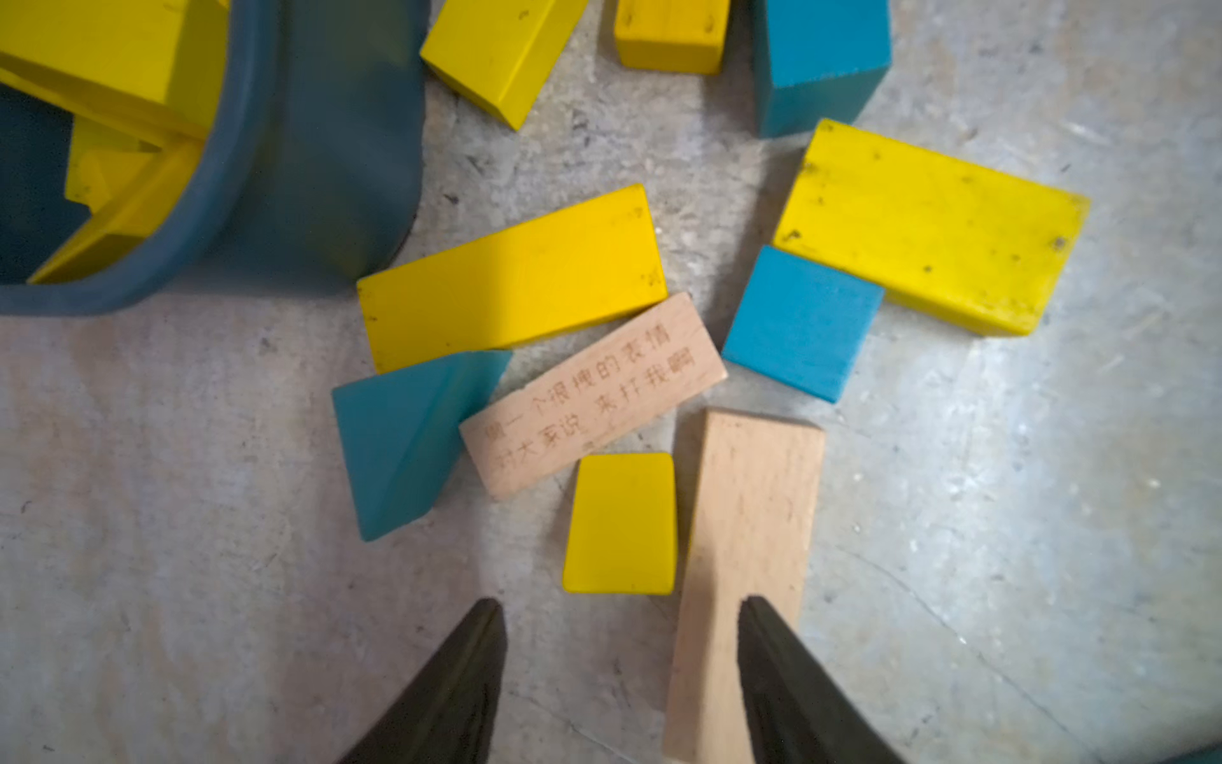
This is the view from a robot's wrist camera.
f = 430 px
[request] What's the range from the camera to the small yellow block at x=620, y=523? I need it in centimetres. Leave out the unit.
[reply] 11.7
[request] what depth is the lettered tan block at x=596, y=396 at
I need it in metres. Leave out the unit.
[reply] 0.116
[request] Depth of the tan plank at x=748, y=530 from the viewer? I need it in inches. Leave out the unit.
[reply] 4.3
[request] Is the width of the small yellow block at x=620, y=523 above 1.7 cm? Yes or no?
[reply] yes
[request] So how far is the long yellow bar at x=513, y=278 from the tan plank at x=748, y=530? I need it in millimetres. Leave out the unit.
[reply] 88
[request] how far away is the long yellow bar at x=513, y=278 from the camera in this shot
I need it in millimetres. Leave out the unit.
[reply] 119
